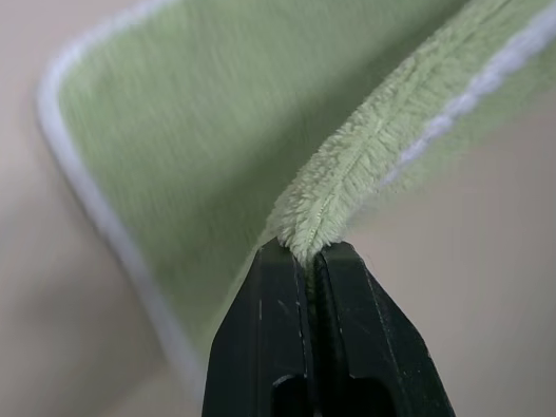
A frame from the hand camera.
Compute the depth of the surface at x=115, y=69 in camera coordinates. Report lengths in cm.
Around 18.4 centimetres.

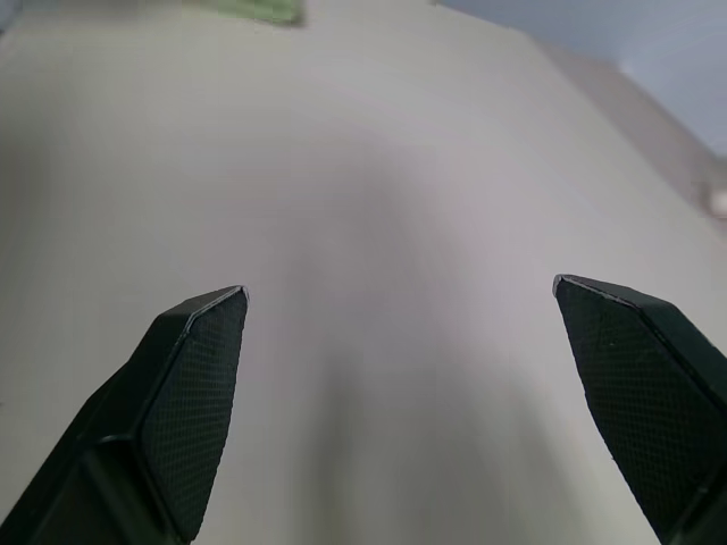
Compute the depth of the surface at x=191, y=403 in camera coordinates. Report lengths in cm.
Around 7.0 centimetres.

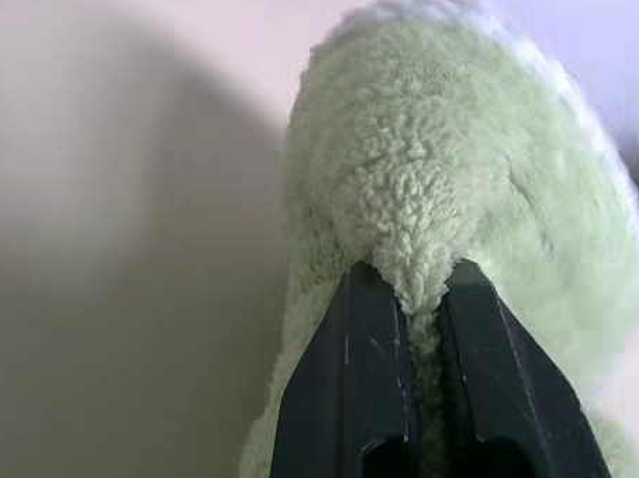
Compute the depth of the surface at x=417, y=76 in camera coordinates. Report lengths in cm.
Around 9.5 centimetres.

